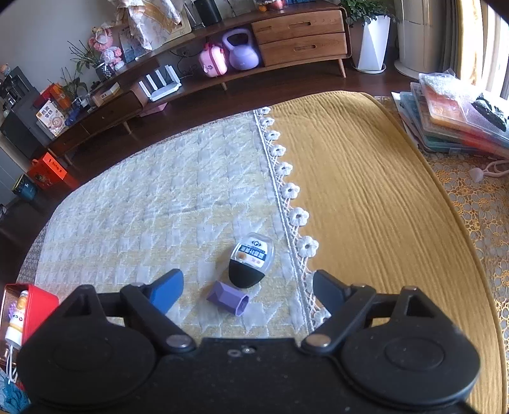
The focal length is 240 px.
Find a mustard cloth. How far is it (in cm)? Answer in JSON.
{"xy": [366, 207], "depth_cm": 21.9}
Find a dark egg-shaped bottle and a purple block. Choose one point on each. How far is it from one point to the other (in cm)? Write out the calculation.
Dark egg-shaped bottle: pixel (251, 261), depth ≈ 20.9 cm
Purple block: pixel (229, 299), depth ≈ 19.6 cm
Gap across the image ≈ 3.7 cm
Depth gap = 20.9 − 19.6 = 1.3 cm
Total distance = √(gap across the image² + depth gap²) = √(3.7² + 1.3²) = 3.9 cm
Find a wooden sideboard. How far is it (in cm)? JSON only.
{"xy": [299, 35], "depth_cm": 97.7}
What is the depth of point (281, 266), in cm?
21.6
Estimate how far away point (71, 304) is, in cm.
6.6
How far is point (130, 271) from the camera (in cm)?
26.5
